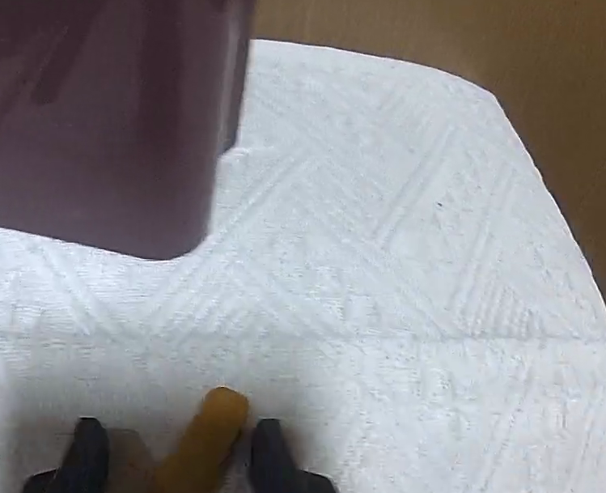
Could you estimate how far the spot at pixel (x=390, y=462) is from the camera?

4.9 inches

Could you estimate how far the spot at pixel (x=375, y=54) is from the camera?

10.5 inches

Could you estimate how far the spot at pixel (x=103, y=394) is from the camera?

4.6 inches

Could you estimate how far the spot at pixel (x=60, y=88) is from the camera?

4.1 inches

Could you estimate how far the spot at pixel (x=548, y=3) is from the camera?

9.6 inches

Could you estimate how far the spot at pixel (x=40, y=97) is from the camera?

4.2 inches

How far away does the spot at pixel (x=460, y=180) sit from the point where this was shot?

8.2 inches

